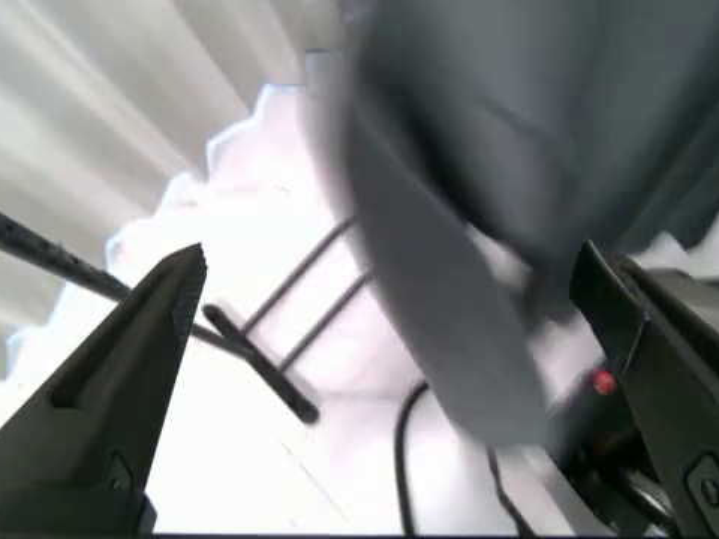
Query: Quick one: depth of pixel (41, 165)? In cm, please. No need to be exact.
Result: Along the camera's viewing axis, pixel (41, 165) is 114 cm out.
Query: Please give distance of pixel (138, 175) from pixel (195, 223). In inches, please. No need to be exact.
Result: The distance separating pixel (138, 175) and pixel (195, 223) is roughly 8 in.
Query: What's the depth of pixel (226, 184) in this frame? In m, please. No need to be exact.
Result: From where the picture was taken, pixel (226, 184) is about 1.41 m away.
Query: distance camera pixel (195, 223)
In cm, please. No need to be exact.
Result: Pixel (195, 223) appears at a camera distance of 138 cm.
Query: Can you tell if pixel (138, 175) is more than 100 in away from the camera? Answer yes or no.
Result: No
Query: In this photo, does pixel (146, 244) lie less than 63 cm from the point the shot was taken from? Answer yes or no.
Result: No
